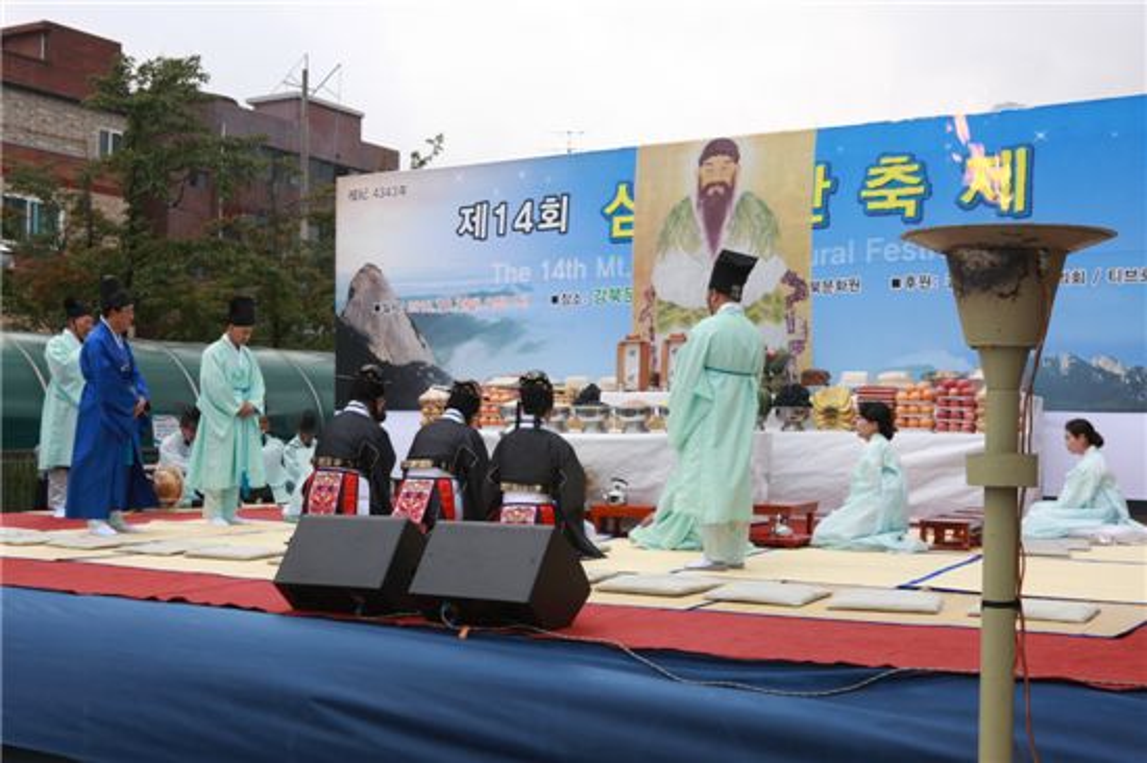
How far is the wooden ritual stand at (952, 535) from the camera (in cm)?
724.2
